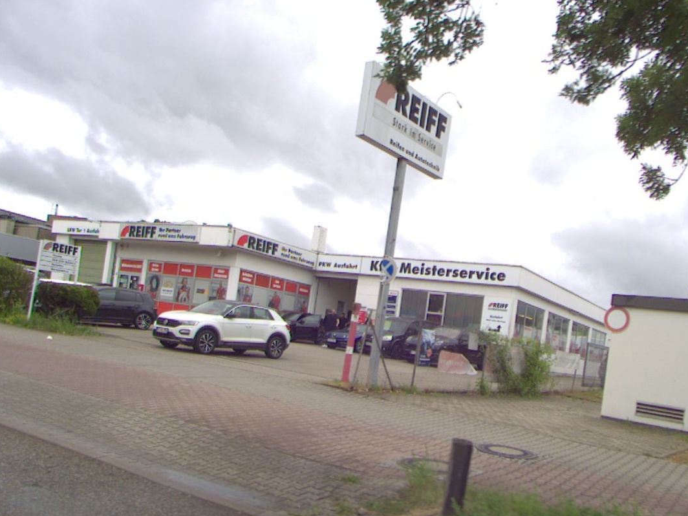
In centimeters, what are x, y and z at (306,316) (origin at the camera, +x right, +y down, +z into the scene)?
(-178, 273, 3076)

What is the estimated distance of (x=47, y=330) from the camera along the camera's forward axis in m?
18.5

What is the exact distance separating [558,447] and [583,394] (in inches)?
466

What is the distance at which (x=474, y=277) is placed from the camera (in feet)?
96.3

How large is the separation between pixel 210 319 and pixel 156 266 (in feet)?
57.7

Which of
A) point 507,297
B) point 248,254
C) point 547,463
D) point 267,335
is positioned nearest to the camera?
point 547,463

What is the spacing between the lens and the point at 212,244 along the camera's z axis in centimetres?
3032

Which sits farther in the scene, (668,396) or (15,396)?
(668,396)

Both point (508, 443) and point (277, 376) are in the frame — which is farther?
point (277, 376)

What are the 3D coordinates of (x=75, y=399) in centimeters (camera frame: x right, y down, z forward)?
(-357, 182, 863)

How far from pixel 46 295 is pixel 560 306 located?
25.3m

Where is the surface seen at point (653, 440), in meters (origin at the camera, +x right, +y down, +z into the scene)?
(5.56, 3.15, 10.89)

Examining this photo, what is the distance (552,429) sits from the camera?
10829 mm

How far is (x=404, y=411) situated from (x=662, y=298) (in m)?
6.62

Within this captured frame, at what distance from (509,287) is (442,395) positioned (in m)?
15.3

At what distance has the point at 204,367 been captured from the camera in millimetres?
14040

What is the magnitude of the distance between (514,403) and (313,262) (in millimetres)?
20382

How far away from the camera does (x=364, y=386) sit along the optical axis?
13.7 m

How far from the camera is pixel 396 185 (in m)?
13.9

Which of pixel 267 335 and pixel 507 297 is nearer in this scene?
pixel 267 335

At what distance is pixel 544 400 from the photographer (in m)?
17.0

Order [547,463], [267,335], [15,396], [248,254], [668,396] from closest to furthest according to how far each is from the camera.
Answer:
[547,463] < [15,396] < [668,396] < [267,335] < [248,254]

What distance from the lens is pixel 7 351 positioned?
12945mm
